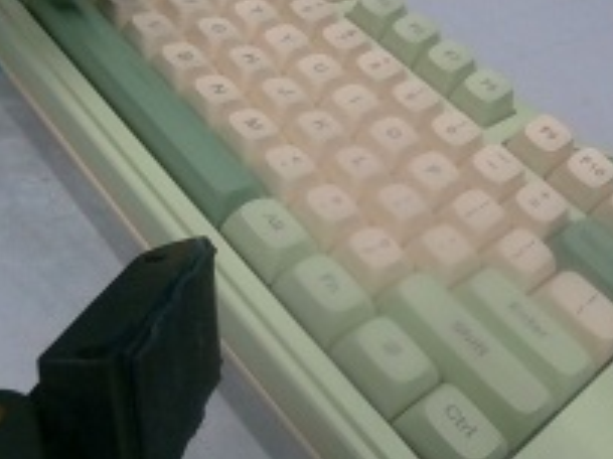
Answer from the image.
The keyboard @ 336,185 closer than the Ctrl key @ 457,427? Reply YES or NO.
NO.
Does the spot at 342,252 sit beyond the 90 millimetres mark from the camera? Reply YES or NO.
YES.
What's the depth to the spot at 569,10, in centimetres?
38.5 centimetres.
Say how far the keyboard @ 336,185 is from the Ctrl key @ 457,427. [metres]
0.083 metres.
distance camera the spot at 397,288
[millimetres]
168 millimetres.
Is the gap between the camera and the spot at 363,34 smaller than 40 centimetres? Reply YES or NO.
YES.
